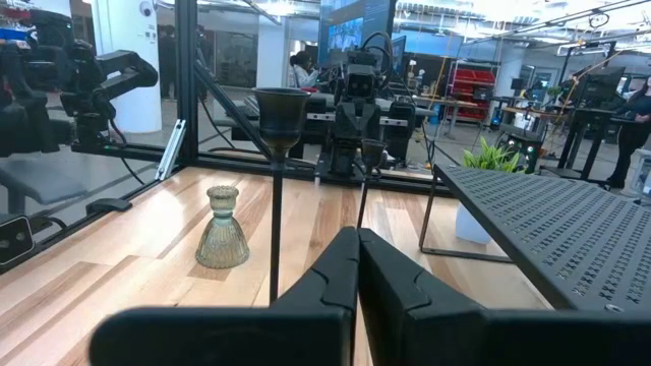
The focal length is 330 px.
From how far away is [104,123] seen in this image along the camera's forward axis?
2.491 ft

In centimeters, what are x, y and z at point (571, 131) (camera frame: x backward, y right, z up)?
(-370.3, 275.8, 61.0)

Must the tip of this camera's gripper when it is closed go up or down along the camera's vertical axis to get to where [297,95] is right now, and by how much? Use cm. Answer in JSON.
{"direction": "up", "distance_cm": 6.7}

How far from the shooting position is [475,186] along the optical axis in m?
0.383

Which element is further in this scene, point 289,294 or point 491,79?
point 491,79

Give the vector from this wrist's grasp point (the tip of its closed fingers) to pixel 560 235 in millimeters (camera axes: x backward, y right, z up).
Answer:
(-164, 184, -23)

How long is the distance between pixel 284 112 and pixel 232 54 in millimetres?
4036

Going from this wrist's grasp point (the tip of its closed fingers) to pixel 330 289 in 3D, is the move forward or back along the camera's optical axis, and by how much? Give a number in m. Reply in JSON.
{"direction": "back", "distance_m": 0.044}

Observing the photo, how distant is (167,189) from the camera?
24.31 inches

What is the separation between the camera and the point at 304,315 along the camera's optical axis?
3.6 cm

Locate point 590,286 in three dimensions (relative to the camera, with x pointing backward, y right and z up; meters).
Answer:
(-0.204, 0.164, -0.062)

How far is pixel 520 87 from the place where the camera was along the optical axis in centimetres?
403.9

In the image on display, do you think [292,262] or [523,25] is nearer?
[292,262]

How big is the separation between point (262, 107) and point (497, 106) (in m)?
4.599

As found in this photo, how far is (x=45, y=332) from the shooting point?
0.287 meters

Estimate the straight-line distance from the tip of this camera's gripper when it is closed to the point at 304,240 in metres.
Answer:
0.396

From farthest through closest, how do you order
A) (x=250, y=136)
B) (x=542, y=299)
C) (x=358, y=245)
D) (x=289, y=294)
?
(x=250, y=136) → (x=542, y=299) → (x=358, y=245) → (x=289, y=294)

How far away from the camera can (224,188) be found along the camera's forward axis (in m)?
0.411

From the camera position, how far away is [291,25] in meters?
3.785

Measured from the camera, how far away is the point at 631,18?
12.465 ft

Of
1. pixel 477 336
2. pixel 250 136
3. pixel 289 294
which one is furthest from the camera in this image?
pixel 250 136

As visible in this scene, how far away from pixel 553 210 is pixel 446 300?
339 mm

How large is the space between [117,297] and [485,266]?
18.50 inches

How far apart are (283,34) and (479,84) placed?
2474mm

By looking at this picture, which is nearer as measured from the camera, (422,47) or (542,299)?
(542,299)

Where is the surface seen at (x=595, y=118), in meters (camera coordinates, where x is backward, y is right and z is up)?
(-3.527, 2.890, 0.723)

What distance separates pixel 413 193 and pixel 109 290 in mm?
599
